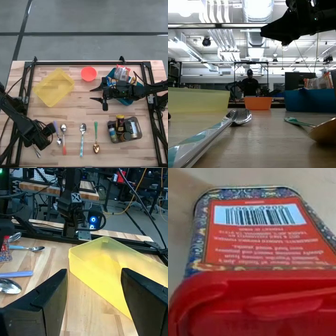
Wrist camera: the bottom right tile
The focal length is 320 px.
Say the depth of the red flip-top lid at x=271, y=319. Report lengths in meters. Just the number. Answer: 0.062
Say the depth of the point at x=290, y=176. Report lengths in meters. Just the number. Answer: 0.134
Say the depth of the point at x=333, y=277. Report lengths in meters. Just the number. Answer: 0.063
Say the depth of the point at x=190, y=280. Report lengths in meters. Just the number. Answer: 0.063
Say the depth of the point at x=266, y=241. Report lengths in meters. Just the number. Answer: 0.080
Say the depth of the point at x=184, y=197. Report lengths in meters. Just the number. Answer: 0.135
